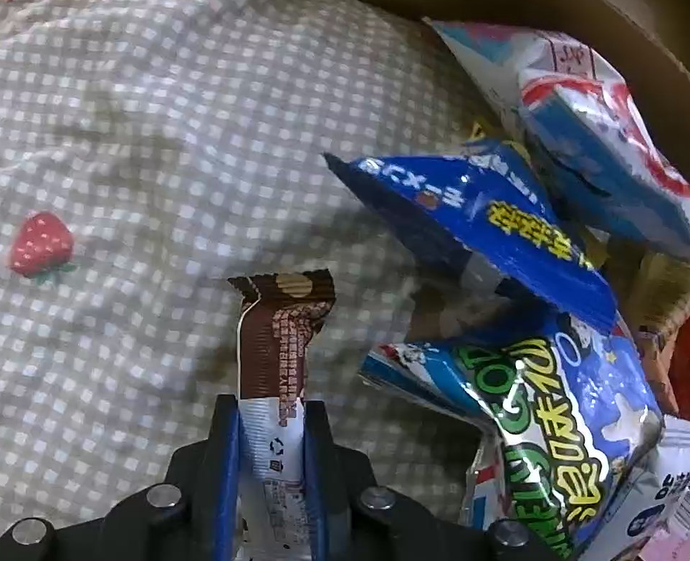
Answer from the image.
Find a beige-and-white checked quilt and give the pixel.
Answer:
(65, 128)
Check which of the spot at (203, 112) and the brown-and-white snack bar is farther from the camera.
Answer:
The spot at (203, 112)
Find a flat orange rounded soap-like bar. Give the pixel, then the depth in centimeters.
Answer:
The camera can't see the flat orange rounded soap-like bar from here.
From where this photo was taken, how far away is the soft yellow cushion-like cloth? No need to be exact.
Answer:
This photo doesn't show any soft yellow cushion-like cloth.
